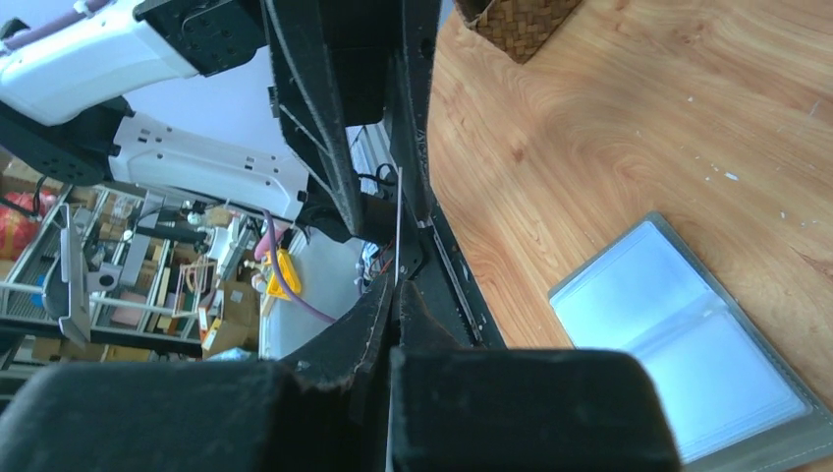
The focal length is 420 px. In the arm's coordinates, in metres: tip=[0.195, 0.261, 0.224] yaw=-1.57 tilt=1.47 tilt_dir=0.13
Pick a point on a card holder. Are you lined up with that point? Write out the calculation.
Card holder: pixel (640, 304)
Where the gripper would land, going straight down: (664, 364)
Gap right in the image ≈ -0.006 m
Gap up in the image ≈ 0.040 m
Image right, in the arm's axes = (cos(yaw), sin(yaw)) = (cos(-1.57), sin(-1.57)) = (0.001, -1.000)
Image up, in the arm's axes = (-sin(yaw), cos(yaw)) = (1.000, 0.001)
Move = gap right * image right + gap up * image up = -0.006 * (0.001, -1.000) + 0.040 * (1.000, 0.001) = (0.040, 0.006) m
Goal = tip + move = (0.195, 0.261) + (0.040, 0.006) = (0.235, 0.267) m
Distance to move = sqrt(0.040^2 + 0.006^2) = 0.040 m
Lined up (within 0.02 m)? 0.040 >= 0.02, so no
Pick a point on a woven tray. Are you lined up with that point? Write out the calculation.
Woven tray: pixel (516, 24)
Where the gripper would land, going straight down: (664, 364)
Gap right in the image ≈ -0.033 m
Gap up in the image ≈ 0.343 m
Image right, in the arm's axes = (cos(yaw), sin(yaw)) = (cos(-1.57), sin(-1.57)) = (0.001, -1.000)
Image up, in the arm's axes = (-sin(yaw), cos(yaw)) = (1.000, 0.001)
Move = gap right * image right + gap up * image up = -0.033 * (0.001, -1.000) + 0.343 * (1.000, 0.001) = (0.343, 0.033) m
Goal = tip + move = (0.195, 0.261) + (0.343, 0.033) = (0.538, 0.294) m
Distance to move = sqrt(0.343^2 + 0.033^2) = 0.345 m
Lined up (within 0.02 m)? 0.345 >= 0.02, so no
